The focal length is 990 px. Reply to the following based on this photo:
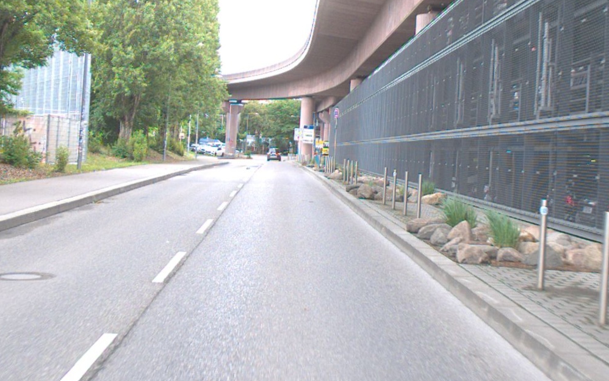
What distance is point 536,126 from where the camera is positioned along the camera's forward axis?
20.1m

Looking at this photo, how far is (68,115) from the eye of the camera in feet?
161

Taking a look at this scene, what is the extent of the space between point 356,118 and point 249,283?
61.1 m

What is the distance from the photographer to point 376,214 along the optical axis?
21.1m

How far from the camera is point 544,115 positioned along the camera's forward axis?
64.8ft

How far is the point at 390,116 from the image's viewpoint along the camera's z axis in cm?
4911

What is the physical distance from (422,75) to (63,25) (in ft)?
45.2

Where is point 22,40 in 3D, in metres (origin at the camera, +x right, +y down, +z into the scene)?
(-11.04, -5.61, 38.38)

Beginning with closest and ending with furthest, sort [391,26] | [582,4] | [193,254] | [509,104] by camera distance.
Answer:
[193,254] → [582,4] → [509,104] → [391,26]

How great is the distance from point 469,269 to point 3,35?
86.4 feet

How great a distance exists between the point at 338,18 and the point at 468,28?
4400cm

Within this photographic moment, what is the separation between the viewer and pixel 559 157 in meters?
18.5

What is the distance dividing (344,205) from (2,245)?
1373cm

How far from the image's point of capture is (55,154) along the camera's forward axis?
44.1 metres

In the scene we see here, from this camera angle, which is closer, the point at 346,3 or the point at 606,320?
the point at 606,320

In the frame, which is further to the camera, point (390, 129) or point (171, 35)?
point (171, 35)

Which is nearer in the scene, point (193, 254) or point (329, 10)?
point (193, 254)

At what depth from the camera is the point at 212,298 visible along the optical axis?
33.3 feet

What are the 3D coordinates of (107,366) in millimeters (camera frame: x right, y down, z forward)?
(-1381, 1168, 6952)

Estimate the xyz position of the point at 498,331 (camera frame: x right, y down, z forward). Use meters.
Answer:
(1.69, 1.16, 8.62)

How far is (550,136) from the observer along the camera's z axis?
19.2 meters

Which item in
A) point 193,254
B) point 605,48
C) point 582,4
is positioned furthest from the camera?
point 582,4

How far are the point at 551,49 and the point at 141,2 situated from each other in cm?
4511
